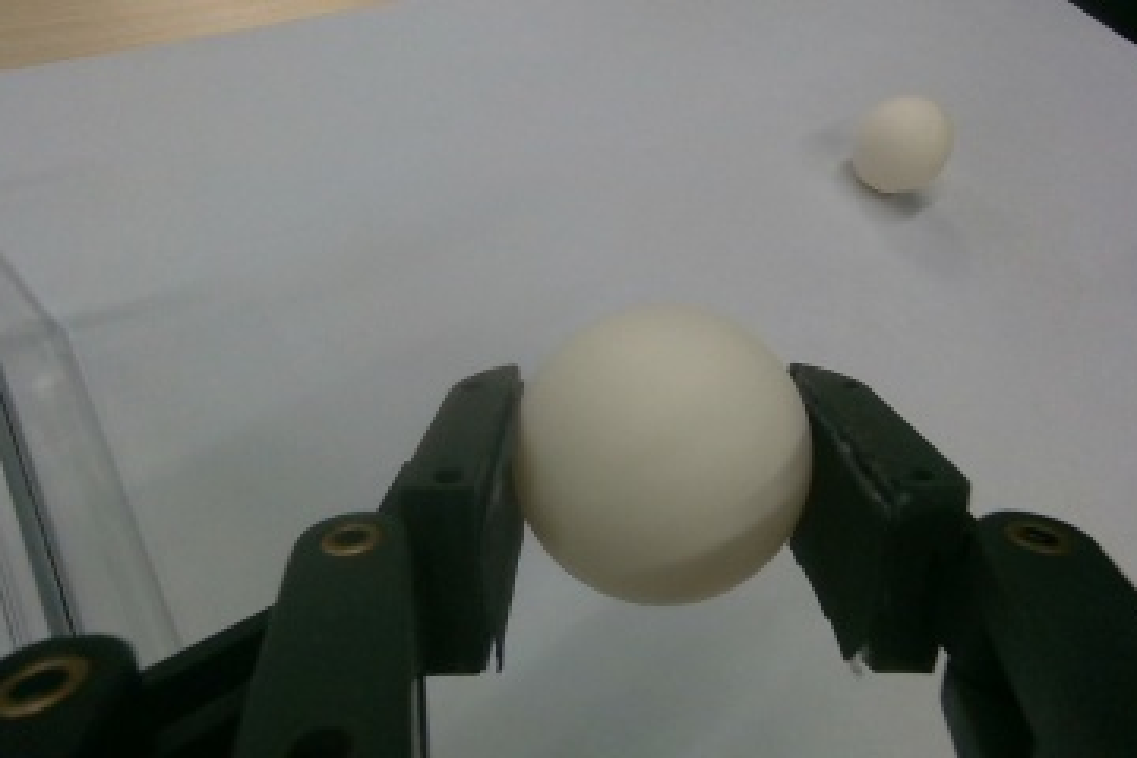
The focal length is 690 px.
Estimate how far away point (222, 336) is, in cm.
20.6
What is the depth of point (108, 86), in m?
0.251
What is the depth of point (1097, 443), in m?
0.249
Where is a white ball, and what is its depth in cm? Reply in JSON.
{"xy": [664, 431], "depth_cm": 7.0}
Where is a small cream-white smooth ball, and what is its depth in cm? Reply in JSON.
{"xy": [904, 134], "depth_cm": 27.7}
